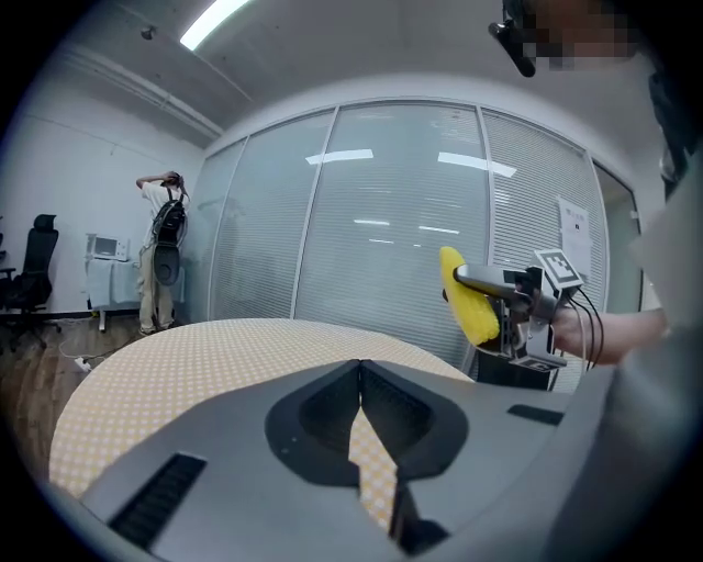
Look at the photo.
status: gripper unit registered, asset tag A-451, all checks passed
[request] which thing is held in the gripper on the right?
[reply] a yellow, bumpy-looking object
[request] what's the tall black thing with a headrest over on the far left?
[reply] an office chair
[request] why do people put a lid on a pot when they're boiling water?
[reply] it keeps the heat in so the water boils faster.
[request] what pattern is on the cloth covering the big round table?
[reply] checked
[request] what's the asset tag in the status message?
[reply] the asset tag is A-451.
[request] What's the distance to the spot at pixel (469, 300) from the camera position? Answer in inches. A rough figure will do.
[reply] 7 inches
